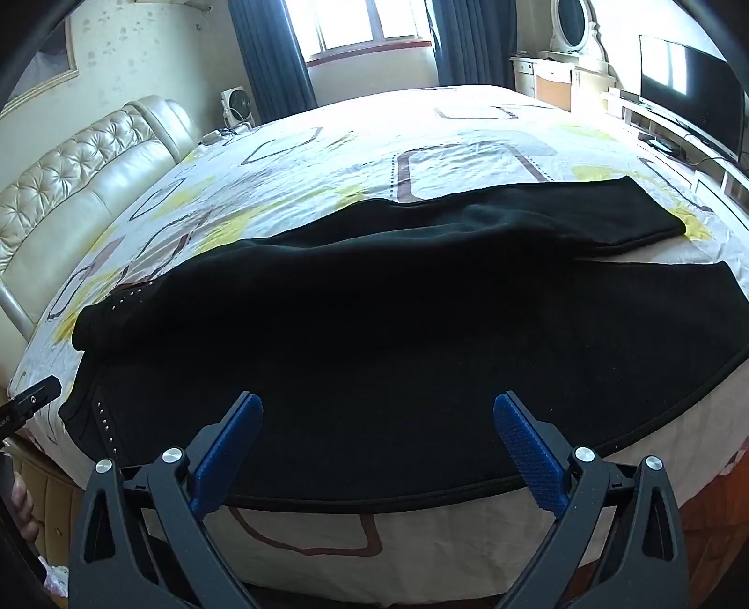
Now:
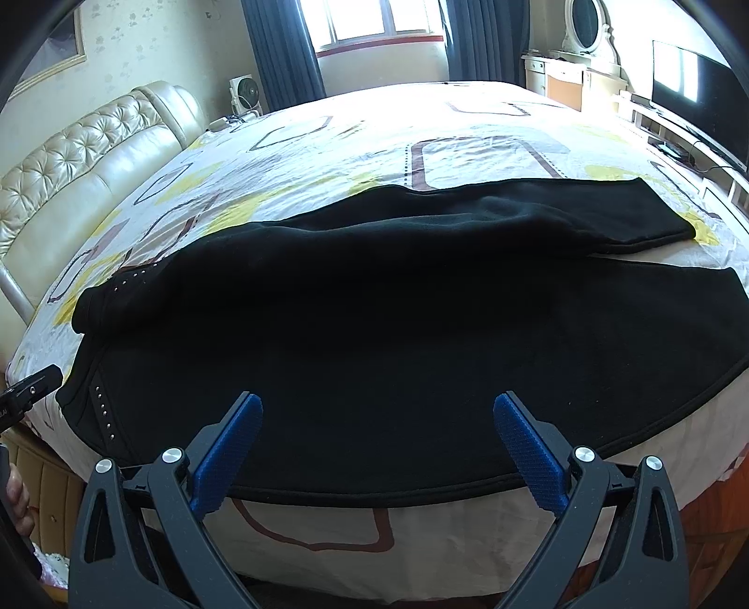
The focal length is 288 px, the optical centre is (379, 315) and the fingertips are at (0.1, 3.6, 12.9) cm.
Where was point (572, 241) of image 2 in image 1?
[556, 246]
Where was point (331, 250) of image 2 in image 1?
[316, 265]
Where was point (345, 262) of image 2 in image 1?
[330, 276]
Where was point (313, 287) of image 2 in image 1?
[301, 302]
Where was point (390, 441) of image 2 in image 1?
[376, 448]
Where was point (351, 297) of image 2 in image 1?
[337, 311]
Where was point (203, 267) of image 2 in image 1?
[196, 286]
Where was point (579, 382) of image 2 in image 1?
[565, 385]
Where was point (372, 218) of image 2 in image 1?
[357, 233]
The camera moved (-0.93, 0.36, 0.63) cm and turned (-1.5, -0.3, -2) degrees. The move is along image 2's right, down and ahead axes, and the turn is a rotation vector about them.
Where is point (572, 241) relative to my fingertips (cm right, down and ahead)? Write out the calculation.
Match in image 1: (556, 246)
Lens distortion: too large to triangulate
Estimated depth ≈ 19.3 cm
Right of the camera ≈ 15.9 cm
Down from the camera ≈ -6.1 cm
From the fingertips = (right, down, depth) - fingertips = (15.9, -6.1, 19.3) - (0.1, 3.6, 12.9) = (15.8, -9.7, 6.4) cm
Between the fingers? no
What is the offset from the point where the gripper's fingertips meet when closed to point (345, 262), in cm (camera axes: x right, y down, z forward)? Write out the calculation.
Match in image 1: (330, 276)
Lens distortion: small
With the camera's turn undone = (330, 276) rotated by (1.5, 0.3, 2) degrees = (333, 267)
Disparity in x = 333 - 345 = -12 px
Pixels from centre = 333 - 379 = -46 px
Depth = (focal length · move right - pixels from centre · move ahead) / disparity = (288 · (-0.93) - (-46) · 0.63) / (-12) = (-267.84 - (-28.98)) / (-12) = -238.86 / (-12) = 19.9 cm
Right of the camera = (x - centre x) · depth / focal length = (345 - 379) · 19.9 / 288 = -2.3 cm
Down from the camera = (y - centre y) · depth / focal length = (262 - 315) · 19.9 / 288 = -3.7 cm
From the fingertips = (right, down, depth) - fingertips = (-2.3, -3.7, 19.9) - (0.1, 3.6, 12.9) = (-2.4, -7.3, 7.0) cm
Between the fingers? no
